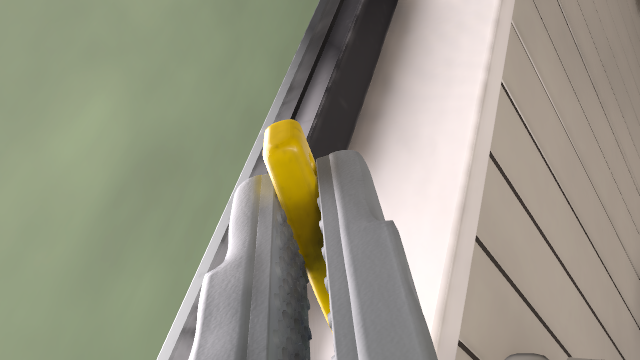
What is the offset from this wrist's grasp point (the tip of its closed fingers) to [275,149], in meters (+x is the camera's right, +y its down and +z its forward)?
(-0.006, -0.003, -0.036)

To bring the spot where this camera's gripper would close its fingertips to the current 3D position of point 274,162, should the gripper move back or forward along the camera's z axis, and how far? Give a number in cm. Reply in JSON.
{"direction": "back", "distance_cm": 3.5}

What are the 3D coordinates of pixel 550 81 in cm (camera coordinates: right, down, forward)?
(30.8, -13.2, 73.1)

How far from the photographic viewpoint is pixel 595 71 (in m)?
0.950

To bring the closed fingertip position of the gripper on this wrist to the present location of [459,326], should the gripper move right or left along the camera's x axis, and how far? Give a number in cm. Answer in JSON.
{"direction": "right", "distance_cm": 9.5}

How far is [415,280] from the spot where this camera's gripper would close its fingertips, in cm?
24.6

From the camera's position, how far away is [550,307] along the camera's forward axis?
621 millimetres

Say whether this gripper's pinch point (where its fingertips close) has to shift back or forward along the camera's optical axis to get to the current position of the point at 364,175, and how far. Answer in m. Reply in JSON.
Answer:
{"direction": "back", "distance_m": 0.033}

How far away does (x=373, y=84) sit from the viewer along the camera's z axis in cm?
54.5

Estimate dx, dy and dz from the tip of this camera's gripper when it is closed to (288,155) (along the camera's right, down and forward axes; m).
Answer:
(-0.003, -0.002, -0.036)

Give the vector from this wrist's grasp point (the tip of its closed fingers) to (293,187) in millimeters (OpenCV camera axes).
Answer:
(-2, 5, -32)

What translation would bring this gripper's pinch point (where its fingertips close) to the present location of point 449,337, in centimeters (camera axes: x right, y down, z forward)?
(8.5, 10.3, 20.0)

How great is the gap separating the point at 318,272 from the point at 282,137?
1.31 inches

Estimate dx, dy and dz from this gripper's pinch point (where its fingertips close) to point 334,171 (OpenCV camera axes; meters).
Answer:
(0.006, 0.001, -0.030)

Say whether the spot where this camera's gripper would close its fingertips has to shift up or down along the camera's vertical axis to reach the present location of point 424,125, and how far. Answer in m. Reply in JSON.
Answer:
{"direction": "up", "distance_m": 0.043}

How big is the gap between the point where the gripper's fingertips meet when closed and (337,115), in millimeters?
355

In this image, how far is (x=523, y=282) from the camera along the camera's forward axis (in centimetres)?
56.7

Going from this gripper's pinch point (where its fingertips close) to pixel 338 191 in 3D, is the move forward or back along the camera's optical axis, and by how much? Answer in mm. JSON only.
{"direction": "back", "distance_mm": 37}
